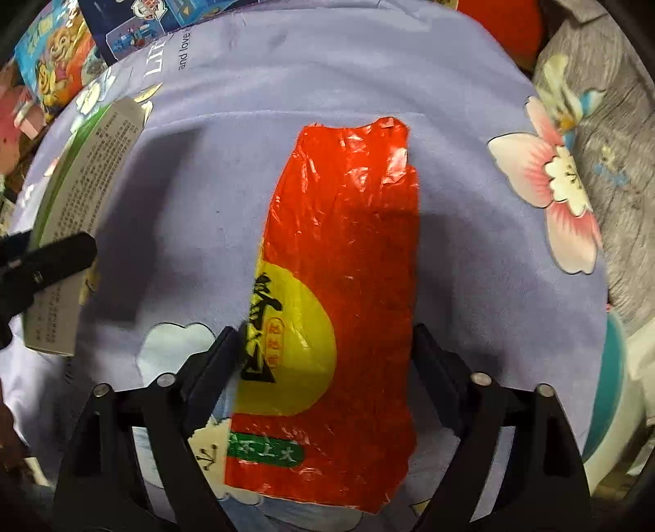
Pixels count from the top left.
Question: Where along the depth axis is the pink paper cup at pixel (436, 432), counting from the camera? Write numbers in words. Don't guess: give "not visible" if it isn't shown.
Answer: not visible

